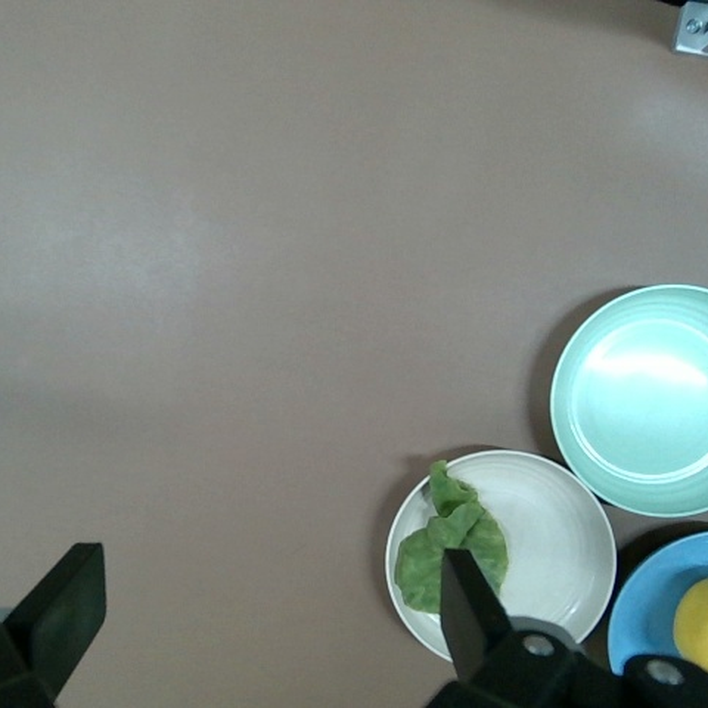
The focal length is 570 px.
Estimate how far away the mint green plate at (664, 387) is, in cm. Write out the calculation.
Physical size ≈ 19.5 cm
Edges: (663, 286), (663, 515)
Size in the image = 515 - 286 = 229 px
Distance = focal length * physical size / size in the image = 570 * 19.5 / 229 = 48.5 cm
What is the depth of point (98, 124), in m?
0.517
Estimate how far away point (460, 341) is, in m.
0.509
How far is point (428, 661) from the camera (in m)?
0.525
